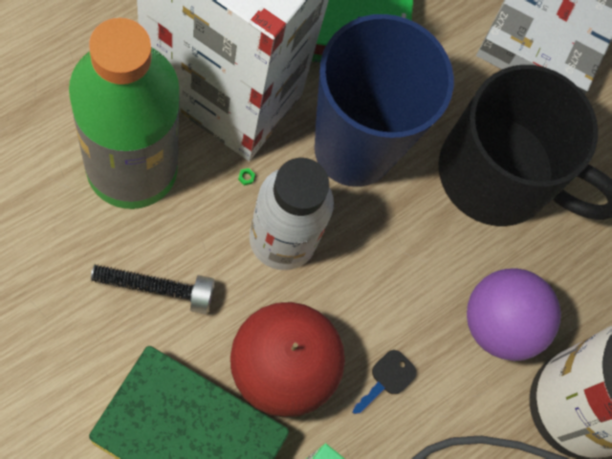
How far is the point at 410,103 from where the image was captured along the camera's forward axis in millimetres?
642

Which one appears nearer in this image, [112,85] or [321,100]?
[112,85]

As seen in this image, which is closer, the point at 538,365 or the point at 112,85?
the point at 112,85

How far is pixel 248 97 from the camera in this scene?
0.59 meters

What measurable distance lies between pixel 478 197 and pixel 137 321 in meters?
0.23

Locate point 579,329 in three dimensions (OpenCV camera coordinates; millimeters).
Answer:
(177, 65, 666)

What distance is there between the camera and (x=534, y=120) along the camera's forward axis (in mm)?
688

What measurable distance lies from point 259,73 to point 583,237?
263 millimetres

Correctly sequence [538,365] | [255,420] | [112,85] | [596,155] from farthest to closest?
[596,155] > [538,365] > [255,420] > [112,85]

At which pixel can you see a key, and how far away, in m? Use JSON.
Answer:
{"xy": [388, 377], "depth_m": 0.637}

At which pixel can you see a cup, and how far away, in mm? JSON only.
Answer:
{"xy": [379, 95], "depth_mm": 663}

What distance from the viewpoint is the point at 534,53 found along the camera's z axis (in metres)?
0.69

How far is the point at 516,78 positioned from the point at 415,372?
19.4 centimetres

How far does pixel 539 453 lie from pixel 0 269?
350 millimetres

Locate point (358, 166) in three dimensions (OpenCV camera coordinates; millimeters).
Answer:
(32, -38, 631)

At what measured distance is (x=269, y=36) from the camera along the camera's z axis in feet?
1.69

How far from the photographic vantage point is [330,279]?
65.5 centimetres

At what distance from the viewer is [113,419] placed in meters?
0.58

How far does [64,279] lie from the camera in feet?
2.08
